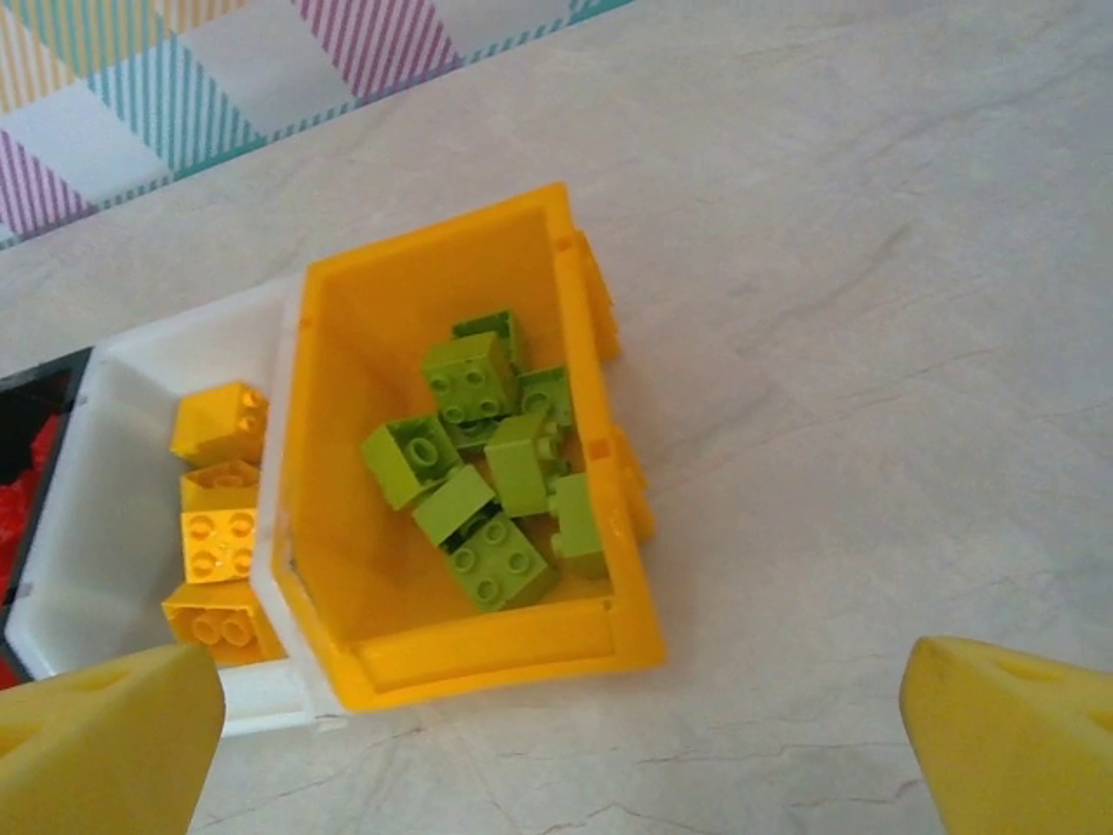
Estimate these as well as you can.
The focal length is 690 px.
What is the distance between the camera and the lime green brick seen at (578, 547)? Round it. Say it as you would aloud. Answer: Twenty-five centimetres
Longest visible extent of the orange-yellow bin seen at (350, 555)? Round it. Say it as you would aloud. Answer: Eighteen centimetres
For this image, determine the depth of the lime-green studded plastic brick seen at (499, 569). Round it. Say it as you would aloud. Answer: Twenty-seven centimetres
